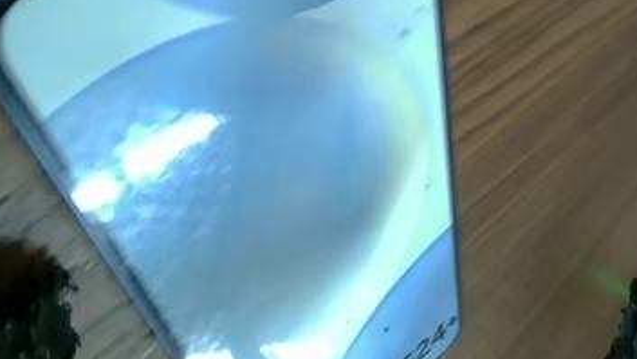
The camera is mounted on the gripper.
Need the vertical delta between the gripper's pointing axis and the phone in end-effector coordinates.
Offset is 3.8 cm up.

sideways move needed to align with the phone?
2.1 cm left to line up with the phone.

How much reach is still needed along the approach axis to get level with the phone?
Roughly 1.7 cm ahead of the tips.

